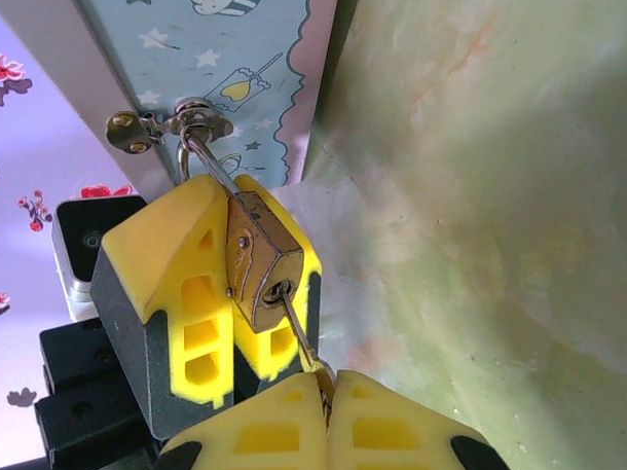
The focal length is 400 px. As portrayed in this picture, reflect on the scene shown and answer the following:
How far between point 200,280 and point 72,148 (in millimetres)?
733

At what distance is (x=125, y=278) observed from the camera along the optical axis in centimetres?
10.5

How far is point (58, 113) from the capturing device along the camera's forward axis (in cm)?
70.2

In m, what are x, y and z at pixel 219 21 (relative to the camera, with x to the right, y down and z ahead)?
(-0.023, -0.053, 0.100)

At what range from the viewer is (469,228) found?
8.7 centimetres

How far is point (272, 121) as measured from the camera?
5.89 inches

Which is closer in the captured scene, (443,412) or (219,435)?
(219,435)

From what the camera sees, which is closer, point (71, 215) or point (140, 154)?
point (140, 154)

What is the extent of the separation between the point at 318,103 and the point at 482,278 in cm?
10.5

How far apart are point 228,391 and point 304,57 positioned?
0.105 m

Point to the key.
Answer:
[300, 334]

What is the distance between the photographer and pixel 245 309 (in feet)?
0.349

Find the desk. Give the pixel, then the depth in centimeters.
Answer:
(480, 195), 8.1 centimeters

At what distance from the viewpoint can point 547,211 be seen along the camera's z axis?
2.60 inches

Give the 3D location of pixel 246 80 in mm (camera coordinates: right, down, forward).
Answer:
(-21, -48, 123)

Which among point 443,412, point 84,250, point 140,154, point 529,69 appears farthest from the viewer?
point 84,250

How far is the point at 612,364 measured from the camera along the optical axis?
60mm

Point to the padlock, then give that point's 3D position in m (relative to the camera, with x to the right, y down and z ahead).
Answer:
(259, 261), at (-0.013, 0.007, 0.098)

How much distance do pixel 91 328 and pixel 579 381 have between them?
15.5cm

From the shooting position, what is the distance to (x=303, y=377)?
3.43 inches
